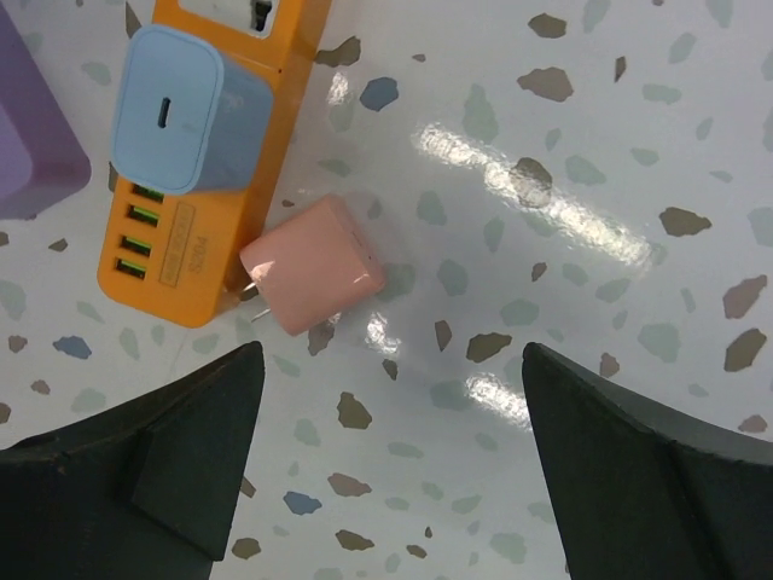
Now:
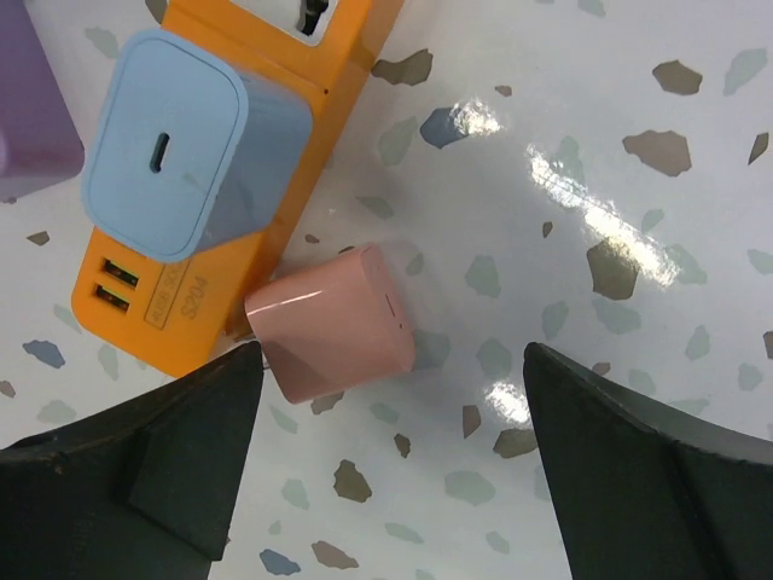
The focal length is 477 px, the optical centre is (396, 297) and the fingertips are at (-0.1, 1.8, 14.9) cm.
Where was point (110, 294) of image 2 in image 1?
[128, 266]
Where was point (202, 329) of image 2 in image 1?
[207, 283]
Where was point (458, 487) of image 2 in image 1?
[443, 398]
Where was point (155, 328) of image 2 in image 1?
[168, 286]
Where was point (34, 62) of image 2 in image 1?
[43, 96]
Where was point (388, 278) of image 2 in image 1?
[354, 222]
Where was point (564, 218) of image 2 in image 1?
[485, 149]
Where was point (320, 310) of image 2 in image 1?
[302, 251]
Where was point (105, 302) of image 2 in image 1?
[125, 274]
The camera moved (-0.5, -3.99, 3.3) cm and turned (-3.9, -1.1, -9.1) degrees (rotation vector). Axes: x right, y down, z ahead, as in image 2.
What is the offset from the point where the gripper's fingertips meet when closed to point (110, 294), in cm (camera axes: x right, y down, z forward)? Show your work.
Match in image 1: (128, 266)
Lens distortion: small
Corrected for the turn = (128, 266) rotated by (3.9, 1.1, 9.1) degrees = (148, 192)
Disparity in y = 192 - 294 = -102 px
Pixels from centre = 192 - 297 = -105 px
Depth = (focal length * move down - pixels from centre * move ahead) / disparity = (477 * (-3.99) - (-105) * 3.3) / (-102) = (-1903.23 - (-346.5)) / (-102) = -1556.73 / (-102) = 15.3 cm
Right of the camera = (x - centre x) * depth / focal length = (110 - 396) * 15.3 / 477 = -9.2 cm
Down from the camera = (y - centre y) * depth / focal length = (294 - 297) * 15.3 / 477 = -0.1 cm
Offset = (right, down, depth) - fingertips = (-9.2, -0.1, 15.3) - (-0.1, 1.8, 14.9) = (-9.1, -1.9, 0.4) cm
Between the fingers? no
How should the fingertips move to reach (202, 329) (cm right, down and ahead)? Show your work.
Match in image 1: (207, 283)
Lens distortion: small
Corrected for the turn = (207, 283) rotated by (3.9, 1.1, 9.1) degrees = (223, 222)
Disparity in y = 222 - 329 = -107 px
Pixels from centre = 222 - 297 = -75 px
Depth = (focal length * move down - pixels from centre * move ahead) / disparity = (477 * (-3.99) - (-75) * 3.3) / (-107) = (-1903.23 - (-247.5)) / (-107) = -1655.73 / (-107) = 15.5 cm
Right of the camera = (x - centre x) * depth / focal length = (202 - 396) * 15.5 / 477 = -6.3 cm
Down from the camera = (y - centre y) * depth / focal length = (329 - 297) * 15.5 / 477 = 1.0 cm
Offset = (right, down, depth) - fingertips = (-6.3, 1.0, 15.5) - (-0.1, 1.8, 14.9) = (-6.2, -0.8, 0.6) cm
Between the fingers? no
